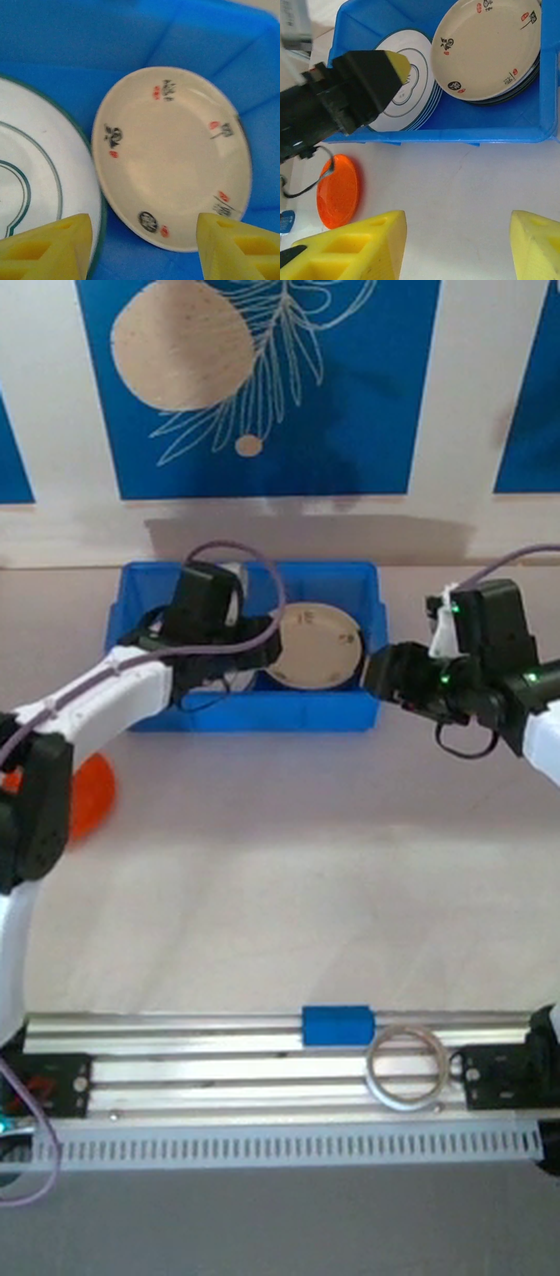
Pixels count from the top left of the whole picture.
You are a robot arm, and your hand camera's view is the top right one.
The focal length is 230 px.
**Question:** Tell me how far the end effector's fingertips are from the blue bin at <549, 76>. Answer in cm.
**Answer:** About 14.2 cm.

